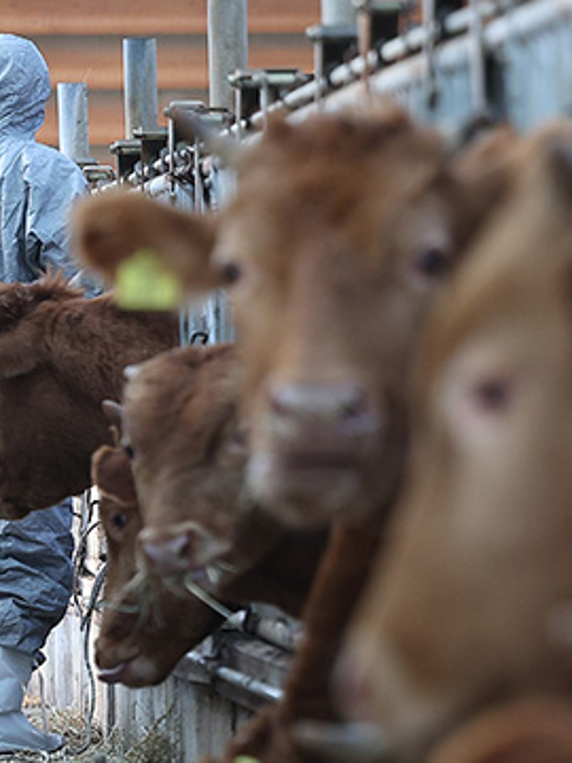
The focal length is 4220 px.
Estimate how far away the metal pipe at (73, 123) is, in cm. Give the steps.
Edge pixels: (71, 82), (74, 162)
Physical span ≈ 39.7 cm
Span in the image = √((74 - 71)² + (162 - 82)²) = 80 px
Distance from the camera = focal length · physical span / span in the image = 4220 · 39.7 / 80 = 2094.2 cm
